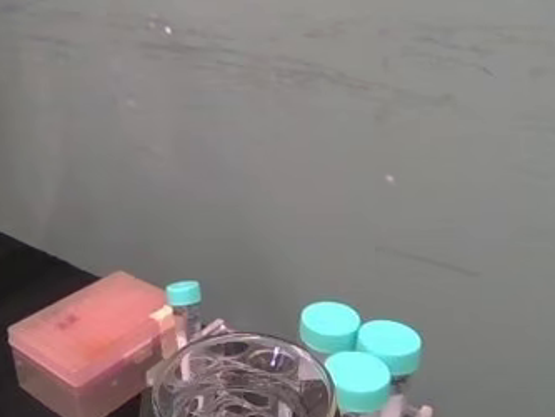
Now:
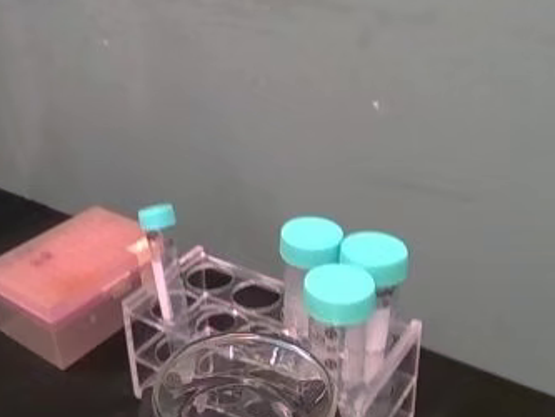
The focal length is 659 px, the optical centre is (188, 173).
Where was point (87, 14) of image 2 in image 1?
[113, 74]
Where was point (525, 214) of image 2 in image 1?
[533, 294]
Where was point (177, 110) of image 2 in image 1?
[196, 172]
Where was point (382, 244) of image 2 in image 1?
[397, 333]
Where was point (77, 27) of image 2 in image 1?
[103, 86]
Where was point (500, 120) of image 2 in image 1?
[510, 202]
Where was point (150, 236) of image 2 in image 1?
[177, 311]
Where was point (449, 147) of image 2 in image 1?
[460, 225]
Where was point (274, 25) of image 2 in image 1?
[294, 98]
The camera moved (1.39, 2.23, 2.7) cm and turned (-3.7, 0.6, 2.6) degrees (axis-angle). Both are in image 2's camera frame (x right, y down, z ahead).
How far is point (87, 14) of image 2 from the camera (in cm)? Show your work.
Same point in image 1: (113, 74)
Lens distortion: small
Without the rotation = (113, 74) rotated by (3.7, -0.6, -2.6) degrees = (100, 34)
Disparity in y = 34 − 14 = 20 px
Pixels from centre = 34 − 173 = -139 px
Depth = (focal length × move down − pixels from centre × move ahead) ÷ disparity = (659 × 2.23 − (-139) × 2.7) ÷ 20 = (1469.57 − (-375.3)) ÷ 20 = 1844.87 ÷ 20 = 92.2 cm
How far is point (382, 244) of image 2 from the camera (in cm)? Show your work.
Same point in image 1: (397, 333)
Lens distortion: small
Without the rotation = (397, 333) rotated by (3.7, -0.6, -2.6) degrees = (393, 279)
Disparity in y = 279 − 244 = 35 px
Pixels from centre = 279 − 173 = 106 px
Depth = (focal length × move down − pixels from centre × move ahead) ÷ disparity = (659 × 2.23 − 106 × 2.7) ÷ 35 = (1469.57 − 286.2) ÷ 35 = 1183.37 ÷ 35 = 33.8 cm
